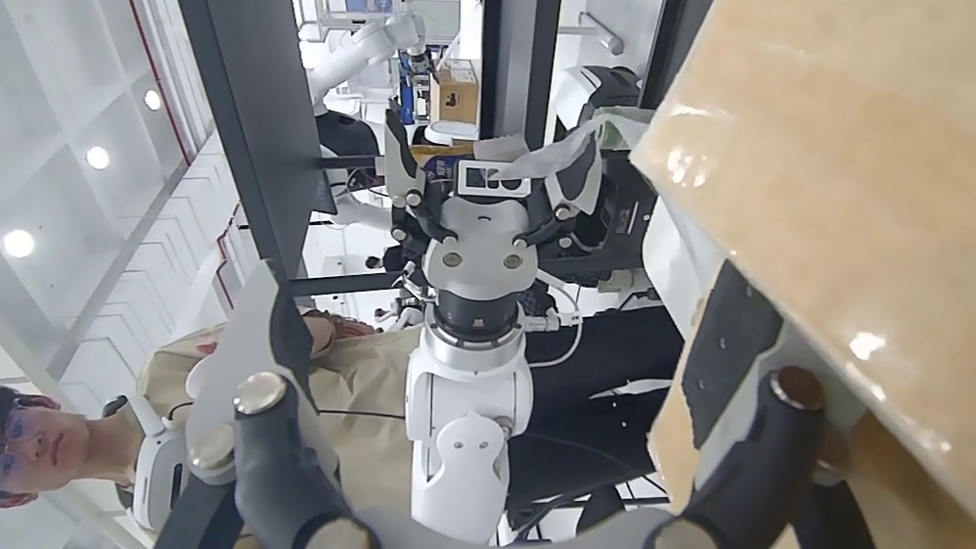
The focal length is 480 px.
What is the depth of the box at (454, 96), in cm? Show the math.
Real size ≈ 20.4 cm
Opposite edges: (454, 60), (454, 122)
Size in pixels = 122 - 60 = 62 px
Distance = focal length · real size / size in pixels = 480 · 20.4 / 62 = 157.9 cm
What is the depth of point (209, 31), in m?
0.431
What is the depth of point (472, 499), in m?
0.376
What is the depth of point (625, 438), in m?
0.865
